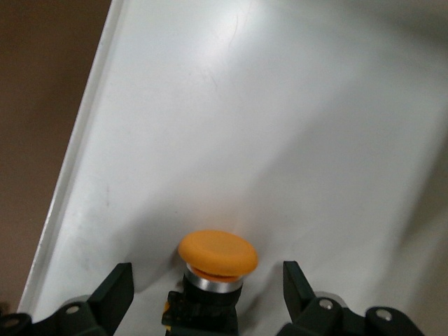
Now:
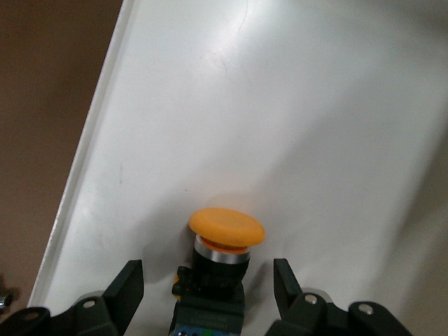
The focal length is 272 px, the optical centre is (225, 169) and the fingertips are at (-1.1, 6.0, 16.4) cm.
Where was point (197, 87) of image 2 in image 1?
[186, 103]
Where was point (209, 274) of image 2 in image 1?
[200, 303]
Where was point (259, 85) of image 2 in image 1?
[250, 102]
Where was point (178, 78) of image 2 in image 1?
[166, 94]
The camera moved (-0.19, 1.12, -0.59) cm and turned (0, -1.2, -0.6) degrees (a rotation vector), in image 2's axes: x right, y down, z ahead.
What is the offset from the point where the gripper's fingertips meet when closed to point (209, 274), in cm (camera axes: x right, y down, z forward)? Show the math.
In image 1: (200, 303)
Lens distortion: small
Corrected for the turn = (200, 303) rotated by (0, 1.2, 0.6) degrees = (204, 303)
Parallax in y = 303 − 274 = 29 px
Pixels from centre = 303 − 169 = 134 px
Depth = (focal length × move down − pixels from centre × move ahead) / parallax = (272 × 1.12 − 134 × (-0.59)) / 29 = (304.64 − (-79.06)) / 29 = 383.7 / 29 = 13.2 cm
Right of the camera = (x − centre x) × depth / focal length = (209 − 225) × 13.2 / 272 = -0.8 cm
Down from the camera = (y − centre y) × depth / focal length = (274 − 169) × 13.2 / 272 = 5.1 cm
Offset = (right, down, depth) − fingertips = (-0.8, 5.1, 13.2) − (-1.1, 6.0, 16.4) = (0.3, -0.9, -3.2) cm
Between the fingers? maybe
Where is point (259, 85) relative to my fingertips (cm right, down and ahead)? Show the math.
In image 1: (250, 102)
Lens distortion: small
Corrected for the turn = (250, 102) rotated by (0, 1.2, 0.6) degrees = (256, 102)
Parallax in y = 102 − 85 = 17 px
Pixels from centre = 102 − 169 = -67 px
Depth = (focal length × move down − pixels from centre × move ahead) / parallax = (272 × 1.12 − (-67) × (-0.59)) / 17 = (304.64 − 39.53) / 17 = 265.11 / 17 = 15.6 cm
Right of the camera = (x − centre x) × depth / focal length = (259 − 225) × 15.6 / 272 = 1.9 cm
Down from the camera = (y − centre y) × depth / focal length = (85 − 169) × 15.6 / 272 = -4.8 cm
Offset = (right, down, depth) − fingertips = (1.9, -4.8, 15.6) − (-1.1, 6.0, 16.4) = (3.0, -10.8, -0.8) cm
Between the fingers? no
